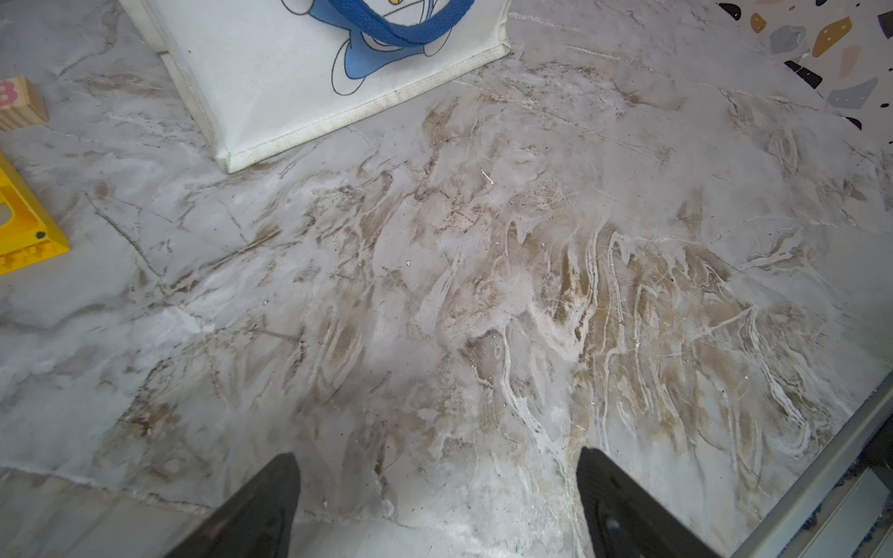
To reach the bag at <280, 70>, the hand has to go left.
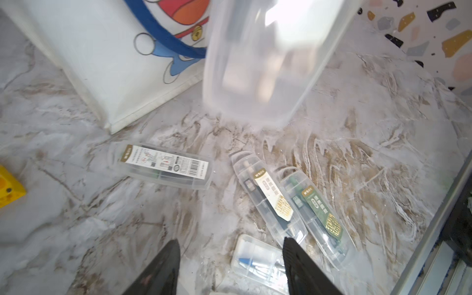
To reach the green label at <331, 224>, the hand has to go right.
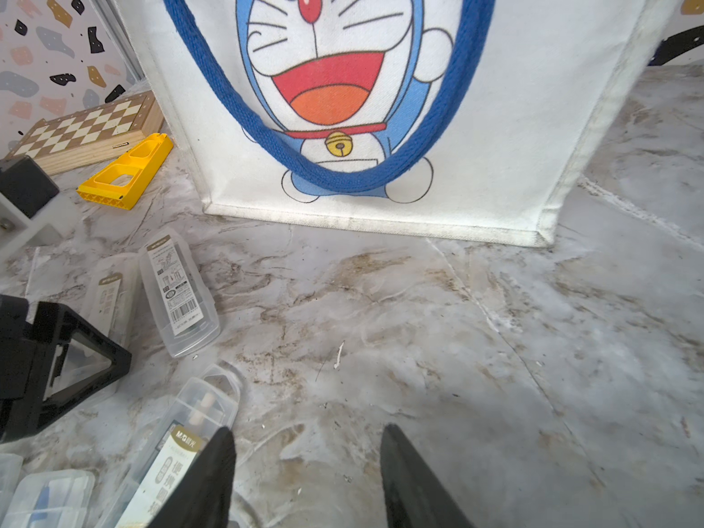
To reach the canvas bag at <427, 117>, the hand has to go right.
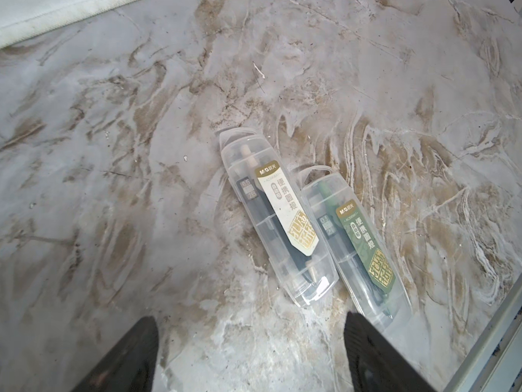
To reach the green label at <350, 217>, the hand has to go right.
